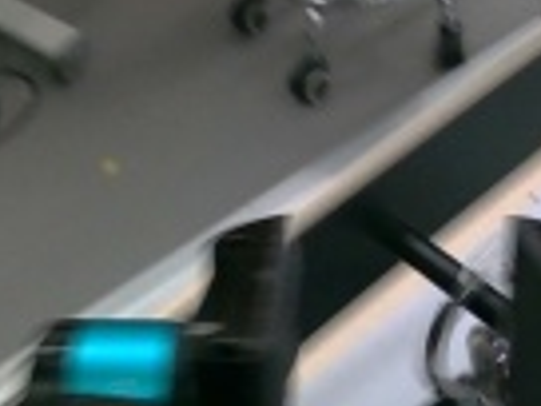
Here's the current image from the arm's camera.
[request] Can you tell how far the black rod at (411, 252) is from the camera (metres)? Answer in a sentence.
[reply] It's about 0.13 m away.
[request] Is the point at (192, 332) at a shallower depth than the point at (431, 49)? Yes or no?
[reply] yes
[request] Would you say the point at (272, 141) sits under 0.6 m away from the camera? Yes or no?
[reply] no
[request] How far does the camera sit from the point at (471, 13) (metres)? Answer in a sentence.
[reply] It's about 1.49 m away.
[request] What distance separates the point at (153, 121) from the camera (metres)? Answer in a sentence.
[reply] Its depth is about 1.49 m.
